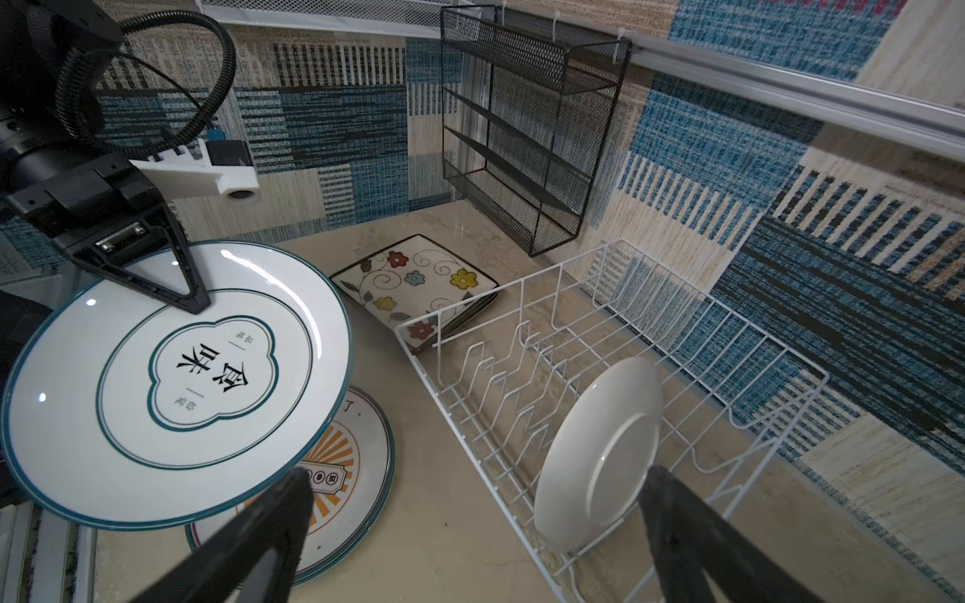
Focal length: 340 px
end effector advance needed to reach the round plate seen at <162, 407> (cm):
12
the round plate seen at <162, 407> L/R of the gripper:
left
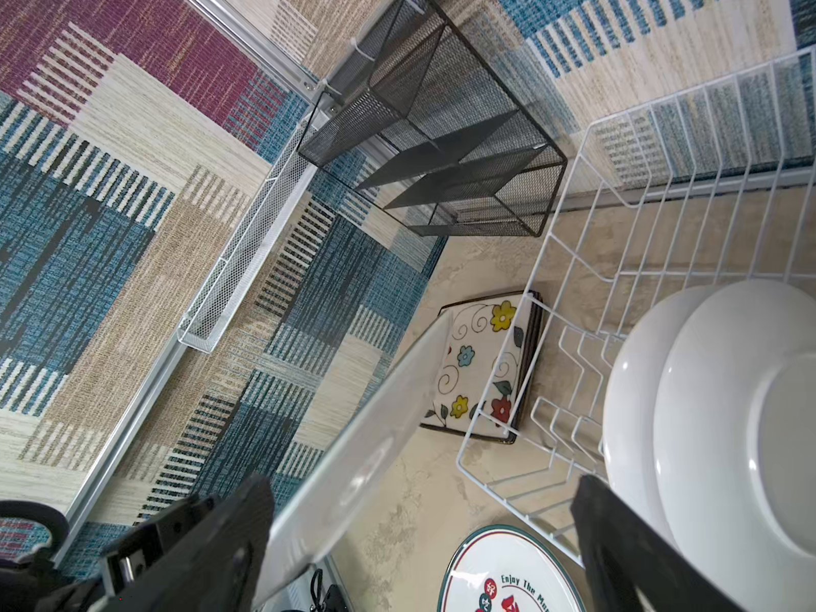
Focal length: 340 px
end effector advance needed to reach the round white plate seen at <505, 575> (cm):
17
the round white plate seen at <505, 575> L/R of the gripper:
right
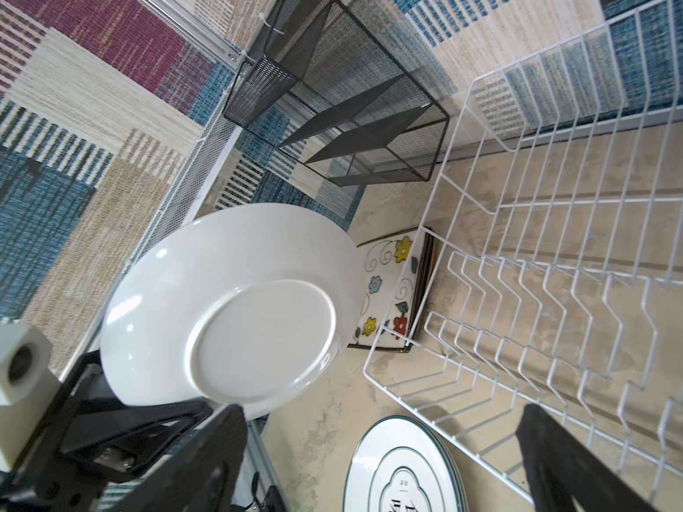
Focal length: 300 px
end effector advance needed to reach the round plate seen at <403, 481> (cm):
18
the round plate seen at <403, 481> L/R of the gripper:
right
